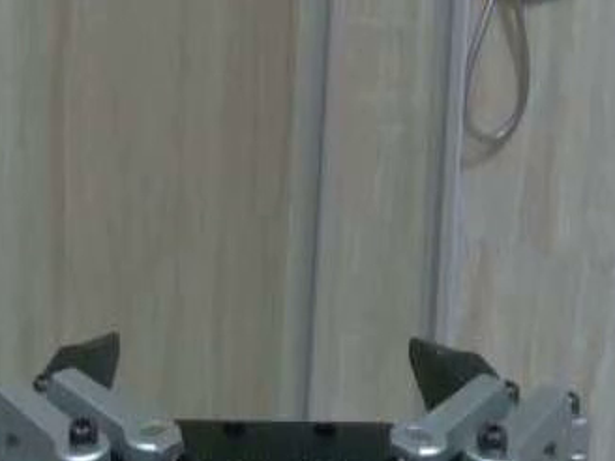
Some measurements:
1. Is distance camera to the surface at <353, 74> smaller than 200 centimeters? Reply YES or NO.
YES
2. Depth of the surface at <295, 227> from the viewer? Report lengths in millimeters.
Maybe 1001 millimeters.
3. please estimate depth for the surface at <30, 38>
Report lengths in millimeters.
Its depth is about 500 millimeters.
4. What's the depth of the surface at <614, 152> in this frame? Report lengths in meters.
1.023 meters from the camera.
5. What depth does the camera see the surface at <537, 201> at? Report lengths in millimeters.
It's roughly 1075 millimeters from the lens.
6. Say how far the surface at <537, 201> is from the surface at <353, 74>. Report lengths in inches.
Just about 13.8 inches.
